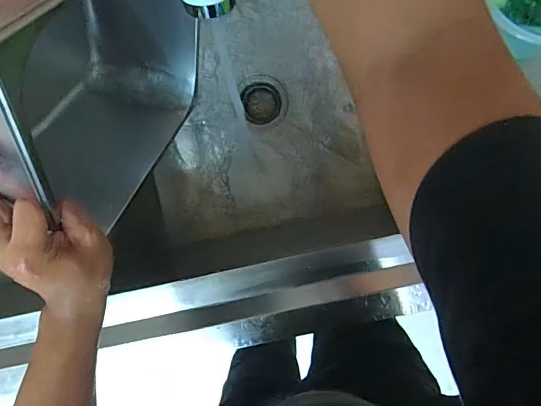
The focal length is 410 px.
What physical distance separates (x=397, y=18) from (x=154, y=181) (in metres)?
0.681

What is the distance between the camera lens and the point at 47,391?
34.4cm

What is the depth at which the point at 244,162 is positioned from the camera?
0.835 meters

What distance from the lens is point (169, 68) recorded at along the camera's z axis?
574 mm

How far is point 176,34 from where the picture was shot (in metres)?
0.539

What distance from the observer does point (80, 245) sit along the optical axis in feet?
1.138

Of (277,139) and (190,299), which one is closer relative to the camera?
(190,299)

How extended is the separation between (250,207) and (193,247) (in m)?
0.138

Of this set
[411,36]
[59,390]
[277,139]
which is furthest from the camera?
[277,139]

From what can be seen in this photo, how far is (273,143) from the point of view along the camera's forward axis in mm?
827

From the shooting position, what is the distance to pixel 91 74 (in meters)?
0.579

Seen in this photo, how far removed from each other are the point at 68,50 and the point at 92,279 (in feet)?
1.167

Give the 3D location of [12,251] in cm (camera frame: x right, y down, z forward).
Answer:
(-19.4, 3.6, 31.6)

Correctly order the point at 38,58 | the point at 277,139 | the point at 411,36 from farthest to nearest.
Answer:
the point at 277,139, the point at 38,58, the point at 411,36

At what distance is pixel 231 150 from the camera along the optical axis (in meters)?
0.836

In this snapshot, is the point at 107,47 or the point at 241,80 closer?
the point at 107,47

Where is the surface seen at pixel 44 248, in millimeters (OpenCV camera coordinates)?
(-174, 34, 321)

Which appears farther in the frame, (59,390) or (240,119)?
(240,119)

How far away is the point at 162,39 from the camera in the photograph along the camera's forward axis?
547 mm

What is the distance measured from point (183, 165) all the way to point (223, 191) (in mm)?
98

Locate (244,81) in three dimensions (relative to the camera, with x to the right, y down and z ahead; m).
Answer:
(-0.052, -0.247, 0.825)

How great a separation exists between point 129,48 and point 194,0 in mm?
226

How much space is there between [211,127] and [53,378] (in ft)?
1.882
